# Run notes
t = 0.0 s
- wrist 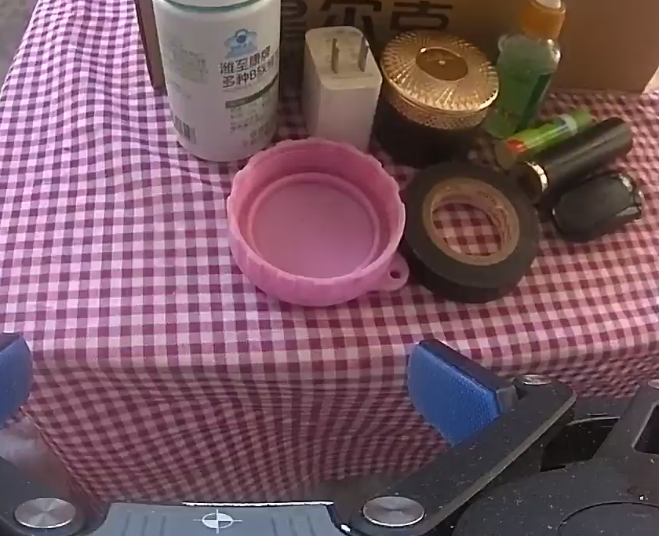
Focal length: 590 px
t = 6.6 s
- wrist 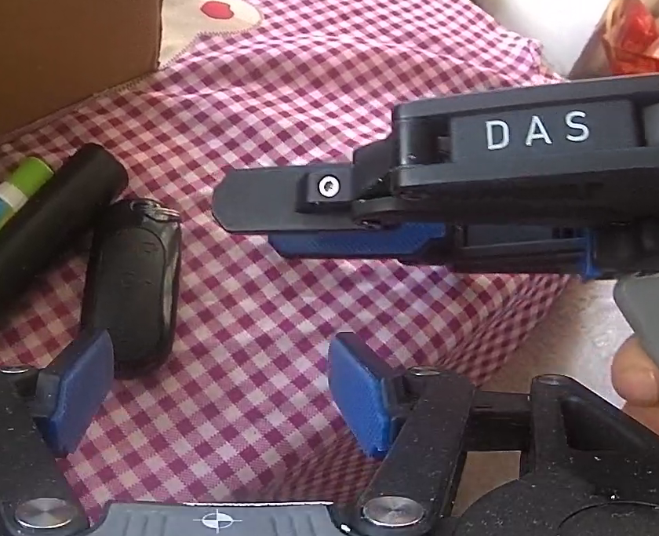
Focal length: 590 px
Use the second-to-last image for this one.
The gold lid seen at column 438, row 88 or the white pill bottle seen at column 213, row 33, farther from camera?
gold lid
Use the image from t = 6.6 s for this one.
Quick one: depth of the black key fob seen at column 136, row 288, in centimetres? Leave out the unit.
16.3
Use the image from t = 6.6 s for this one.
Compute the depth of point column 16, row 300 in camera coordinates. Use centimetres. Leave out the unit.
16.5
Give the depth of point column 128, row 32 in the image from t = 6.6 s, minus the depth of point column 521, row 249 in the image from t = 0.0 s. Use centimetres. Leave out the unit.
-3.7
